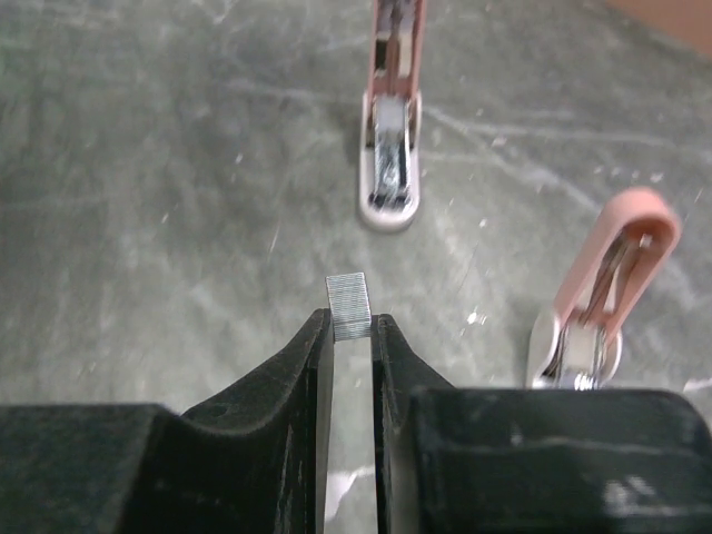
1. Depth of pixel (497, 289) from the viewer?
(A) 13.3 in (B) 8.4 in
B
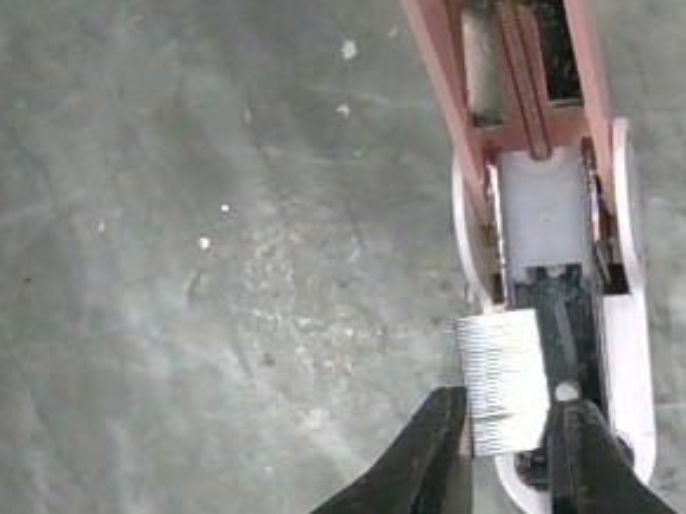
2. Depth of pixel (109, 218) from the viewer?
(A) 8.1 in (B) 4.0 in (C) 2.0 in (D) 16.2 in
A
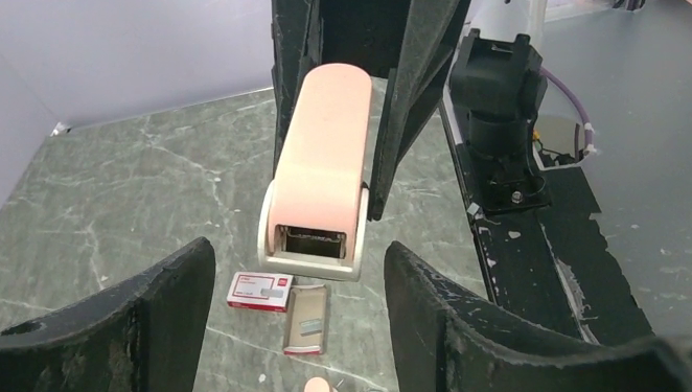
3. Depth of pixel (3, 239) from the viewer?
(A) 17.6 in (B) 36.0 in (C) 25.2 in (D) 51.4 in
C
